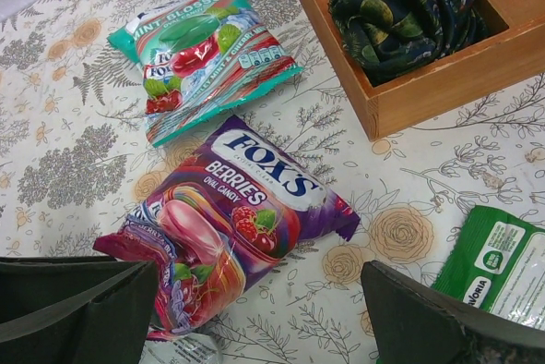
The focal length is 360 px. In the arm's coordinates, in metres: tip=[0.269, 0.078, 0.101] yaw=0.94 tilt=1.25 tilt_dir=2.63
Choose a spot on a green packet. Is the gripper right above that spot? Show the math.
Green packet: at (507, 268)
Going straight down, the gripper lands at: (309, 304)
Offset right in the picture ≈ 0.110 m
Offset up in the picture ≈ 0.010 m
Picture right, in the arm's axes = (cos(yaw), sin(yaw)) = (cos(0.94), sin(0.94)) = (0.590, 0.808)
Picture up, in the arm's axes = (-sin(yaw), cos(yaw)) = (-0.808, 0.590)
Move = offset right * picture right + offset up * picture up = 0.110 * (0.590, 0.808) + 0.010 * (-0.808, 0.590) = (0.057, 0.095) m
Goal = tip + move = (0.269, 0.078) + (0.057, 0.095) = (0.326, 0.173) m
Distance to move = sqrt(0.057^2 + 0.095^2) = 0.111 m
Lined up (within 0.02 m)? 0.111 >= 0.02, so no
